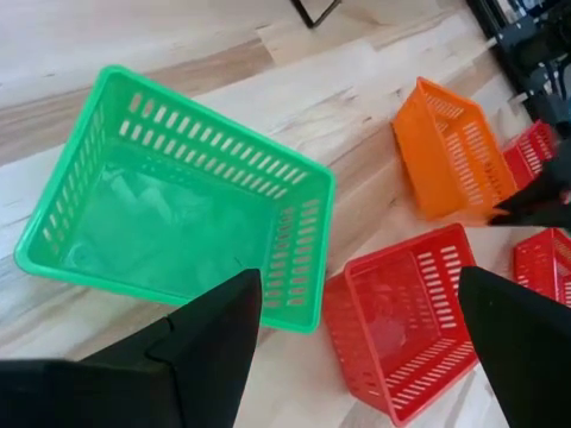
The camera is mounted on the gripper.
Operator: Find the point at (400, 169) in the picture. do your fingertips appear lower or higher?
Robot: Lower.
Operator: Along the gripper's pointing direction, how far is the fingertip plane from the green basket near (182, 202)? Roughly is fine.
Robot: Around 0.15 meters.
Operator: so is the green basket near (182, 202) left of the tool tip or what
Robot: Yes.
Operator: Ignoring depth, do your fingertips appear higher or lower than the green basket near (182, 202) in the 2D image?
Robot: Lower.
